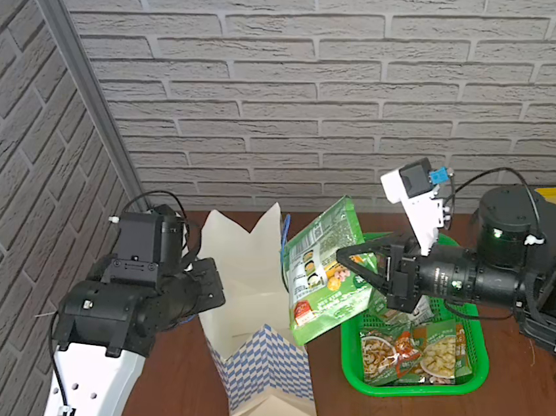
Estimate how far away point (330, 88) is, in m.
1.005
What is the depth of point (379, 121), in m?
1.070
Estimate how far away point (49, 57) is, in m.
0.874
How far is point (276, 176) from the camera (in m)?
1.191
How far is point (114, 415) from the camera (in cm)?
42.9
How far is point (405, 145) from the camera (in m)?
1.119
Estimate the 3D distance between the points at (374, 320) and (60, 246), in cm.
63.3
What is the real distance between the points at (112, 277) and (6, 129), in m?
0.458
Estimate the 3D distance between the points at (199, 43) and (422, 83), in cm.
45.5
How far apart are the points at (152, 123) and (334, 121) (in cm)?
40.7
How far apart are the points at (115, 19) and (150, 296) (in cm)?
69.7
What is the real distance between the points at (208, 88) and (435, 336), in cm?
70.3
